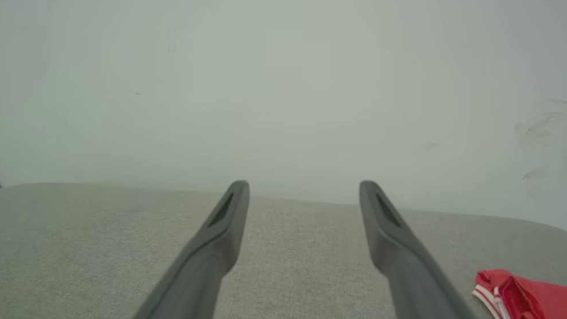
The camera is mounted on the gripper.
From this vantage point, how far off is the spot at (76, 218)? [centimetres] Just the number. 43.4
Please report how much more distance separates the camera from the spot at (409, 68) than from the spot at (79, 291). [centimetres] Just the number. 22.6
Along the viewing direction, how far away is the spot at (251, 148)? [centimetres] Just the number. 64.2
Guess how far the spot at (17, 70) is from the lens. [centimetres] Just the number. 74.0
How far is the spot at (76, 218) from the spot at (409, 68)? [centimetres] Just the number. 61.6
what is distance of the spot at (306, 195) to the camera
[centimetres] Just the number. 64.7
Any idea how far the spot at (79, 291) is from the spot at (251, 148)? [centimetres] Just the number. 41.5
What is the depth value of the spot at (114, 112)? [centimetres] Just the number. 70.5
